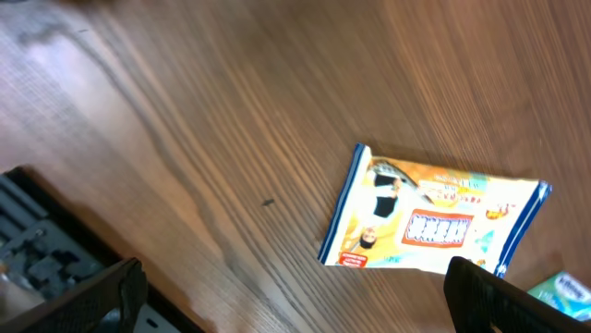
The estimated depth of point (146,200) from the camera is 30.2 centimetres.
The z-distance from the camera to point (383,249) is 31.2 centimetres.
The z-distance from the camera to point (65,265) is 29.1 centimetres.
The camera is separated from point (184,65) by 26.2 centimetres.
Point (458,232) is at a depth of 32.2 centimetres.
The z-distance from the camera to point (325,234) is 33.7 centimetres.
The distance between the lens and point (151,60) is 25.8 centimetres.
